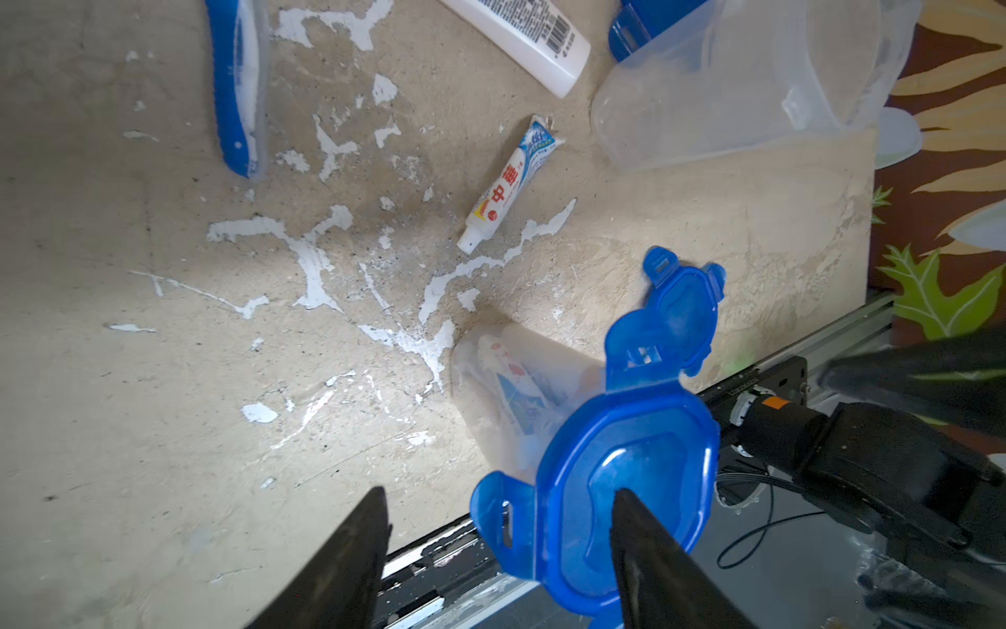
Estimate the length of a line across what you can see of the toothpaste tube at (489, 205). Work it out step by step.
Actual size ≈ 9.2 cm
Endpoints: (458, 246), (547, 130)
Size in the image = sqrt((547 - 458)^2 + (246 - 130)^2) = 146 px
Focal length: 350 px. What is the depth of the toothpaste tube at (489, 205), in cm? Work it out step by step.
Distance = focal length * actual size / size in the image = 350 * 9.2 / 146 = 22.1 cm
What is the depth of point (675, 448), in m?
0.131
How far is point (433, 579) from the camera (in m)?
0.272
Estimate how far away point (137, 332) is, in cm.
18.1
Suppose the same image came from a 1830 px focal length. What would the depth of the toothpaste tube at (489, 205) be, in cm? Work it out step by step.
Distance = focal length * actual size / size in the image = 1830 * 9.2 / 146 = 115.3 cm
